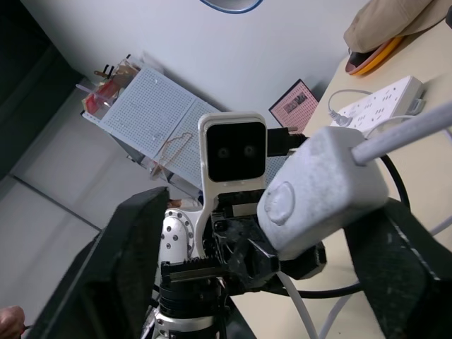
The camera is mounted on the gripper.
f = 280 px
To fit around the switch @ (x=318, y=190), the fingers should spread 24 millimeters.
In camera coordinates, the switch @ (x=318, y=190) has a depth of 70 millimeters.
